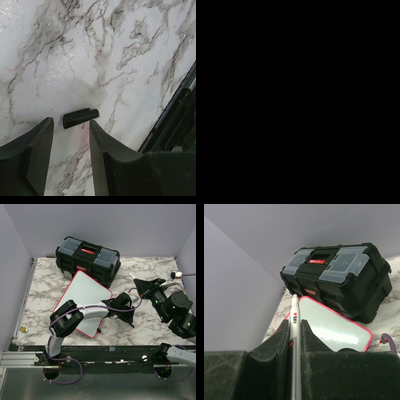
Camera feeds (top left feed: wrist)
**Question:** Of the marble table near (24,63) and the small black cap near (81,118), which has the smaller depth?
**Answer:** marble table

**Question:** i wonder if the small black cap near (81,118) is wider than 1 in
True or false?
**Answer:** false

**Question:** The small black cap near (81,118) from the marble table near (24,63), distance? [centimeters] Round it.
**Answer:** 8

